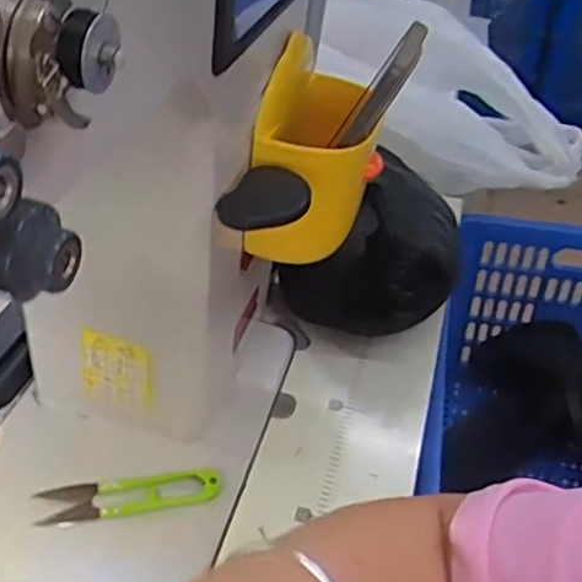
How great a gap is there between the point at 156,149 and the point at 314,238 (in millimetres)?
154

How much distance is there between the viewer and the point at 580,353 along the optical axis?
105.3 centimetres

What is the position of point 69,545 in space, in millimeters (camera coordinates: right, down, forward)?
(-139, 160, 456)

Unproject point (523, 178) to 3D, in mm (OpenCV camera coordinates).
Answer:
(245, -118, 773)

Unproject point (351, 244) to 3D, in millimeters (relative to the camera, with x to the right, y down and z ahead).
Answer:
(49, -37, 587)

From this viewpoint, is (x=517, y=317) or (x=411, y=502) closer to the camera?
(x=411, y=502)

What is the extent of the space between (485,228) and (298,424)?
0.57 meters

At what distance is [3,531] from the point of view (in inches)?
18.04

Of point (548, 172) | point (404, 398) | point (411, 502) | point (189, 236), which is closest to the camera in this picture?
point (411, 502)

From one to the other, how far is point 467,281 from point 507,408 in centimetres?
19.7

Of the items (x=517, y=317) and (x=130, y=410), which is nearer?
(x=130, y=410)

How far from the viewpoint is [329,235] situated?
498 mm

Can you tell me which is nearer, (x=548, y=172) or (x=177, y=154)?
(x=177, y=154)

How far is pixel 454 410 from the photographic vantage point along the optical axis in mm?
1170

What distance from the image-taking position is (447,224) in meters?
0.65

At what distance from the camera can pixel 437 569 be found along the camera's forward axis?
0.34 metres

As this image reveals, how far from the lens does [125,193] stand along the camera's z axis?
385 mm

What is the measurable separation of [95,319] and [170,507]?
136 mm

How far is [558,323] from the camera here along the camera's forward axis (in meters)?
1.11

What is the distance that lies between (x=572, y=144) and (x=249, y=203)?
0.52 metres

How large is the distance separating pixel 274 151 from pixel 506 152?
0.40 metres

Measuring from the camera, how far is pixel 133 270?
0.41m

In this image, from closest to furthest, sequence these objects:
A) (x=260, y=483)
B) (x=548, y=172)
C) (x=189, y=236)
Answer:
(x=189, y=236)
(x=260, y=483)
(x=548, y=172)
